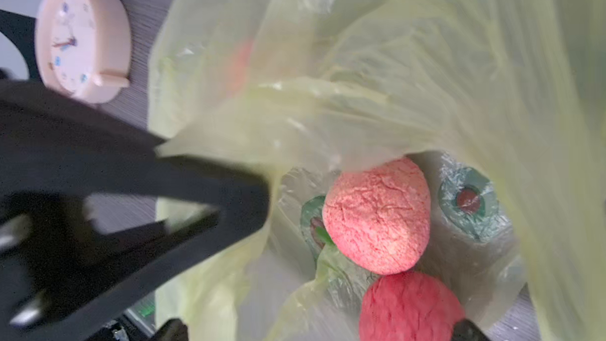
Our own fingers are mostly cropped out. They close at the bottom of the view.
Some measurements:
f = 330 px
How far past the fingertips, in the pointing direction, is the pale peach at (378, 216)?
7.6 centimetres
What left/right and up/down correction puts the small clock dead ahead of the jaws?
Left by 25.8 centimetres / up by 2.3 centimetres
How far apart are the fingertips and the red peach at (407, 329)?
9.0 centimetres
What direction, left or right, puts the gripper in line with the pale peach at (378, 216)?
Right
What advance is still needed to bring the fingertips level with the small clock?
29.3 centimetres
